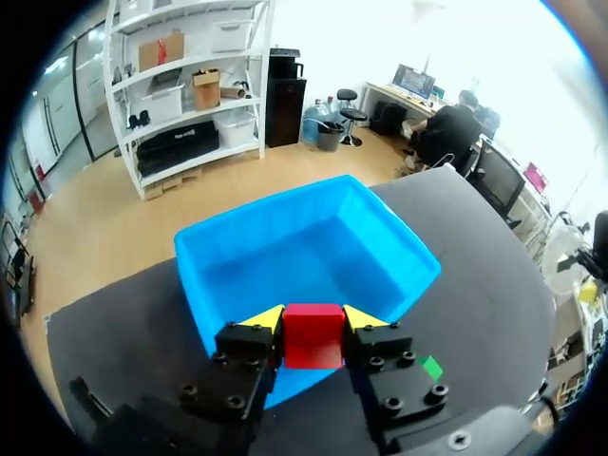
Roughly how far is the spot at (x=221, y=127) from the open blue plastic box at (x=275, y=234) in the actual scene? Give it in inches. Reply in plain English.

Taking depth into account, the spot at (x=221, y=127) and the open blue plastic box at (x=275, y=234) are 58.7 inches apart.

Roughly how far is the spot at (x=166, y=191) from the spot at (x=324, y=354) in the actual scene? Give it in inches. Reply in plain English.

Taking depth into account, the spot at (x=166, y=191) and the spot at (x=324, y=354) are 65.4 inches apart.

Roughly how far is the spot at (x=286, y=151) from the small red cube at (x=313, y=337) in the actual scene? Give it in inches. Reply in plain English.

Taking depth into account, the spot at (x=286, y=151) and the small red cube at (x=313, y=337) are 73.4 inches apart.

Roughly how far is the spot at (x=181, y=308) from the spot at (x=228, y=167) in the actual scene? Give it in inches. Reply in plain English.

Taking depth into account, the spot at (x=181, y=308) and the spot at (x=228, y=167) are 60.8 inches apart.

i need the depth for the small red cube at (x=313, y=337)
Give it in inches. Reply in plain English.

From the lens, the small red cube at (x=313, y=337) is about 3.5 inches away.

